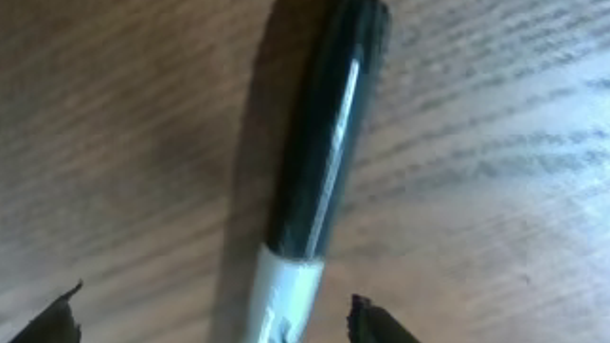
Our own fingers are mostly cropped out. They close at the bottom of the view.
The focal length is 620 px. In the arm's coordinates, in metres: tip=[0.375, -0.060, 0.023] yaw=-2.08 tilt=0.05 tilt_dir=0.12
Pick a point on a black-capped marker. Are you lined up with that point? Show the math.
Black-capped marker: pixel (322, 131)
Where the gripper would land: (223, 216)
Error right in the picture ≈ 0.019 m
Error up in the picture ≈ 0.022 m
Picture right, in the arm's axes = (cos(yaw), sin(yaw)) = (cos(-2.08), sin(-2.08)) = (-0.487, -0.873)
Picture up, in the arm's axes = (-sin(yaw), cos(yaw)) = (0.873, -0.487)
Move = error right × picture right + error up × picture up = 0.019 × (-0.487, -0.873) + 0.022 × (0.873, -0.487) = (0.010, -0.027) m
Target = tip + move = (0.375, -0.060) + (0.010, -0.027) = (0.385, -0.087) m
Length of the move = √(0.010² + (-0.027)²) = 0.029 m
Lined up (within 0.02 m)? 0.029 ≥ 0.02, so no
